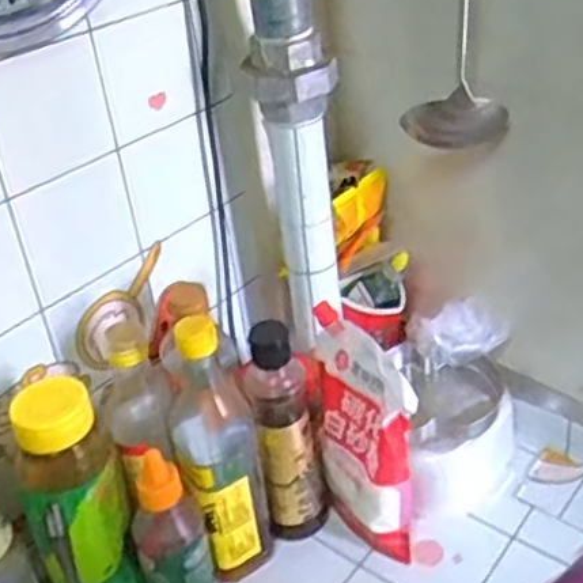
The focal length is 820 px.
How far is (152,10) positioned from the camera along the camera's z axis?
66.1 centimetres

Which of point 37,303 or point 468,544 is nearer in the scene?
point 37,303

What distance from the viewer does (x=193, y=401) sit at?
0.681m

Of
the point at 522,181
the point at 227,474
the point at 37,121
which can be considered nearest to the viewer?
the point at 37,121

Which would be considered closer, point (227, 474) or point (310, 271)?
point (227, 474)

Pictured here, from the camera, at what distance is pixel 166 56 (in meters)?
0.687

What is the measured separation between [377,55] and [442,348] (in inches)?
11.73

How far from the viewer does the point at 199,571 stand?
70.6cm

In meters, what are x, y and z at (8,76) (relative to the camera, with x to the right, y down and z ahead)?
(-0.199, -0.153, 0.587)

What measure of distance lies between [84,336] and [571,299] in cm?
45.0

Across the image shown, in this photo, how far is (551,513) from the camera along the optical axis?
770mm

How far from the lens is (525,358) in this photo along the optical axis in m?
0.846

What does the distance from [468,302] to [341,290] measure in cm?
13.7

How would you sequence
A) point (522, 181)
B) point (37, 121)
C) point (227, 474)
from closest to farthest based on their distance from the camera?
point (37, 121) → point (227, 474) → point (522, 181)

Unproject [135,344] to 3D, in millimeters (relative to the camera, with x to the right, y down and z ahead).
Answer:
(-120, 39, 664)

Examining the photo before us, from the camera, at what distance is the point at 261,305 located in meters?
0.894

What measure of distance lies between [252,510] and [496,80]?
43.1 cm

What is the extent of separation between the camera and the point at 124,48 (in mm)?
652

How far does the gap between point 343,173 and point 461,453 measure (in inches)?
12.27

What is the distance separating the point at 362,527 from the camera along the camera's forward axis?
76.0cm

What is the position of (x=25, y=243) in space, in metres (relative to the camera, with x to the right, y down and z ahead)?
(-0.201, -0.038, 0.645)

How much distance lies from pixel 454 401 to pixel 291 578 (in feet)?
0.734
